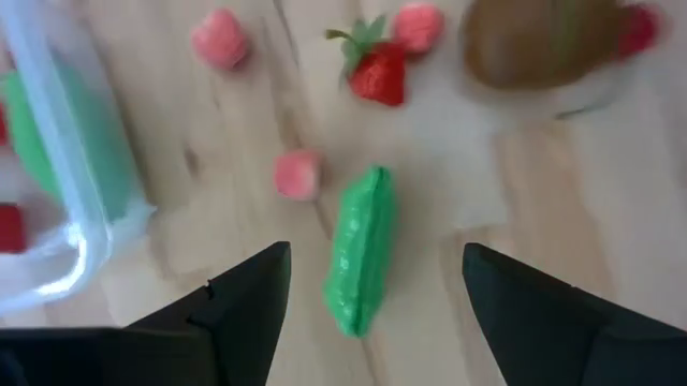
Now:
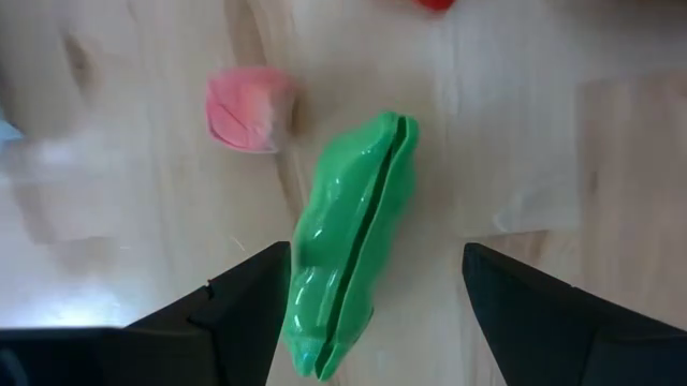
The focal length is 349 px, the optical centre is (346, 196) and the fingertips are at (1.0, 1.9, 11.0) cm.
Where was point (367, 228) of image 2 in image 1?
[375, 233]
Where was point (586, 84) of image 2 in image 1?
[492, 138]
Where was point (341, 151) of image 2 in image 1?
[354, 191]
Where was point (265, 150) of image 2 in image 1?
[310, 198]
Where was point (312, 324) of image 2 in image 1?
[350, 296]
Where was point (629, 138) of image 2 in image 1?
[526, 166]
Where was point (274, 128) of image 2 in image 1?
[314, 184]
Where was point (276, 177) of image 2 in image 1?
[315, 214]
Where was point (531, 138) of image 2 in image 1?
[466, 171]
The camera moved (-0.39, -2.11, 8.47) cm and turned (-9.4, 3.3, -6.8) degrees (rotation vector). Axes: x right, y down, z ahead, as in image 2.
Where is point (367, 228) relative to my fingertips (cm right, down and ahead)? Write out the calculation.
Match in image 1: (375, 233)
Lens distortion: small
With the camera's turn undone = (375, 233) rotated by (9.4, -3.3, 6.8) degrees = (354, 178)
Parallax in y = 178 - 228 = -50 px
Pixels from centre = 178 - 196 = -18 px
Depth = (focal length * move down - pixels from centre * move ahead) / parallax = (349 * (-2.11) - (-18) * 8.47) / (-50) = (-736.39 - (-152.46)) / (-50) = -583.93 / (-50) = 11.7 cm
Right of the camera = (x - centre x) * depth / focal length = (367 - 346) * 11.7 / 349 = 0.7 cm
Down from the camera = (y - centre y) * depth / focal length = (228 - 196) * 11.7 / 349 = 1.1 cm
Offset = (right, down, depth) - fingertips = (0.7, 1.1, 11.7) - (1.0, 1.9, 11.0) = (-0.3, -0.8, 0.7) cm
Between the fingers? maybe
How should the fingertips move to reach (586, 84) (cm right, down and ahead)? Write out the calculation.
Match in image 1: (492, 138)
Lens distortion: small
With the camera's turn undone = (492, 138) rotated by (9.4, -3.3, 6.8) degrees = (483, 96)
Parallax in x = 483 - 586 = -103 px
Pixels from centre = 483 - 346 = 137 px
Depth = (focal length * move right - pixels from centre * move ahead) / parallax = (349 * (-0.39) - 137 * 8.47) / (-103) = (-136.11 - 1160.39) / (-103) = -1296.5 / (-103) = 12.6 cm
Right of the camera = (x - centre x) * depth / focal length = (586 - 346) * 12.6 / 349 = 8.7 cm
Down from the camera = (y - centre y) * depth / focal length = (84 - 196) * 12.6 / 349 = -4.0 cm
Offset = (right, down, depth) - fingertips = (8.7, -4.0, 12.6) - (1.0, 1.9, 11.0) = (7.7, -5.9, 1.6) cm
Between the fingers? no
